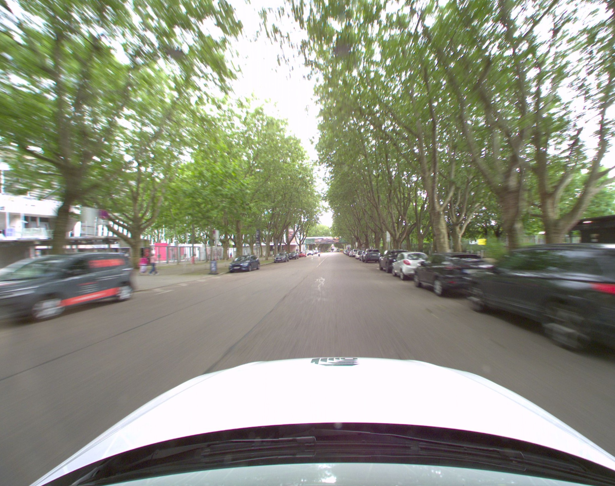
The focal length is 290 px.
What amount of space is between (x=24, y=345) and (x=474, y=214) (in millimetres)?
42292

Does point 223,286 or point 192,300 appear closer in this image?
point 192,300

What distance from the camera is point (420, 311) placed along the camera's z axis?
22.8ft

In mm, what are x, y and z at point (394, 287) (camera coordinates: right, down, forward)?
(3715, 1885, 11859)

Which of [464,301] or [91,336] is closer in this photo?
[91,336]

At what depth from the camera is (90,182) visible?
12.8 m

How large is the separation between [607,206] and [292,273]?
1358 inches

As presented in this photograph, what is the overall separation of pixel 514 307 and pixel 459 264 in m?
3.65

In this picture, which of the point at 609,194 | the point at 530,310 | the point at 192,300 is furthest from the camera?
the point at 609,194

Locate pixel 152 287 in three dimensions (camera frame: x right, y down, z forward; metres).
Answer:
(-8.08, 2.32, 15.74)

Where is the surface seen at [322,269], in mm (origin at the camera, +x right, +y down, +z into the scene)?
(1272, 2144, 23103)

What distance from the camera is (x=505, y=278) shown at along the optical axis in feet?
18.6

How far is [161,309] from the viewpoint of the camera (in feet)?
28.2

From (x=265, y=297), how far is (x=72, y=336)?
16.0 feet

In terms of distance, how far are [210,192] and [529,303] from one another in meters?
27.3

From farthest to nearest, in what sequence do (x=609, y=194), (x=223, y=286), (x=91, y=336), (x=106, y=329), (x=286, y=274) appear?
1. (x=609, y=194)
2. (x=286, y=274)
3. (x=223, y=286)
4. (x=106, y=329)
5. (x=91, y=336)

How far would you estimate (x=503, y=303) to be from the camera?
18.7 feet

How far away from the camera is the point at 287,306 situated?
813cm

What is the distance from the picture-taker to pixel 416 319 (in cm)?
616

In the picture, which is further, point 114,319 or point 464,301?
point 464,301

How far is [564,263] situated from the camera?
14.3ft

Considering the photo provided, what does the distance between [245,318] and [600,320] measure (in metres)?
6.35

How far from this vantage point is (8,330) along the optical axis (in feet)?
23.5
